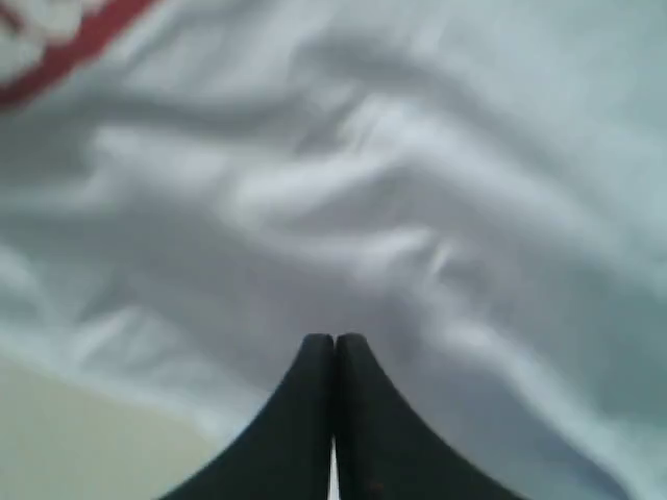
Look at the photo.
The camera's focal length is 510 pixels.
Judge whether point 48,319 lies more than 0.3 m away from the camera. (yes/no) No
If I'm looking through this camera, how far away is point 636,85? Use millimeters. 207
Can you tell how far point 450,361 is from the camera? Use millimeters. 227
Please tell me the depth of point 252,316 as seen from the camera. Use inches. 8.8
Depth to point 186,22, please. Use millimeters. 199
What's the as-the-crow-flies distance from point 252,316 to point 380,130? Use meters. 0.096
